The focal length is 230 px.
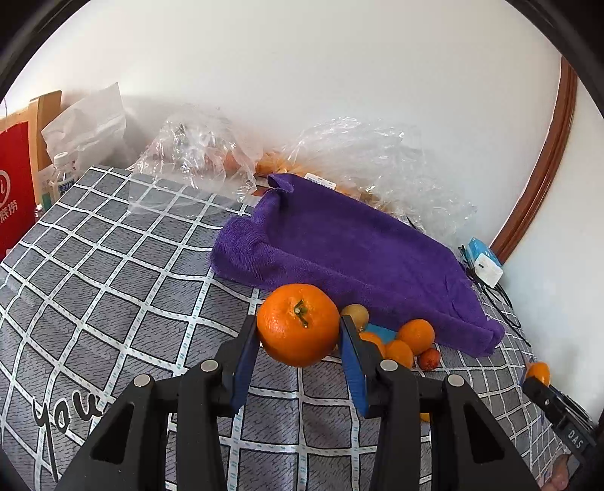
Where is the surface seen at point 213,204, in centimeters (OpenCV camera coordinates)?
(-10.3, -7.1, 26.6)

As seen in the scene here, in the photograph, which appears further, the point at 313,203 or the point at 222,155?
the point at 313,203

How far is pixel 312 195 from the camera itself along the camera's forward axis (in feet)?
1.131

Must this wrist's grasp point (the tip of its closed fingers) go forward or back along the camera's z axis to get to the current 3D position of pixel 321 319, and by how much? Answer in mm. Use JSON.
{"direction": "back", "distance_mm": 28}

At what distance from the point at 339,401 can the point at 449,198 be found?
0.450m

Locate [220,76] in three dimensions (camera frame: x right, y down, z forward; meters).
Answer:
(-0.160, -0.380, 0.344)

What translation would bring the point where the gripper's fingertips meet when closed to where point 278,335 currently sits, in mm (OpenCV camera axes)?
(-8, -3, -32)

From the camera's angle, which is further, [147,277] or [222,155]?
[222,155]

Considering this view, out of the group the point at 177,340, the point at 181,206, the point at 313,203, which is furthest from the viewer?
the point at 313,203

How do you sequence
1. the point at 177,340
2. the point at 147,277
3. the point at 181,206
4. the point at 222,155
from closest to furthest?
1. the point at 177,340
2. the point at 147,277
3. the point at 181,206
4. the point at 222,155

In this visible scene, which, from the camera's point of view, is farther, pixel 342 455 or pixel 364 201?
pixel 364 201

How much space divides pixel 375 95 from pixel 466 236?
1.541ft

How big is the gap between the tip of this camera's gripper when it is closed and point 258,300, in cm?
7.1

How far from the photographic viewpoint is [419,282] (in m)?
0.297

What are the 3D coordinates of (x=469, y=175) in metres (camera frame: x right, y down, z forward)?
(0.441, -0.224, 0.450)

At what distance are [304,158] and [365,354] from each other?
1.255 ft

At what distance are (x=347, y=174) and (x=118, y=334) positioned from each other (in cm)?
43.0

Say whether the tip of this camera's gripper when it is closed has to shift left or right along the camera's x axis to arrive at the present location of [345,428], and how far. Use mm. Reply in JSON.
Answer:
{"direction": "right", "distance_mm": 33}

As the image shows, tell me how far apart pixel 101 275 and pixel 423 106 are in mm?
605

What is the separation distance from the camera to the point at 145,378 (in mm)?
63

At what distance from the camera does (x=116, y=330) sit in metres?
0.121

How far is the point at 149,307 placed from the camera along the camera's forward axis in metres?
0.148

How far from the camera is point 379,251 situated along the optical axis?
0.324m

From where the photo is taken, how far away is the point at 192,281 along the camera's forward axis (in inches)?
6.98

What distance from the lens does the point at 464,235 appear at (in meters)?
0.551

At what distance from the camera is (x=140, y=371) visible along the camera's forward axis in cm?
11.1

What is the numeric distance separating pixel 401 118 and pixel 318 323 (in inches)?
19.30
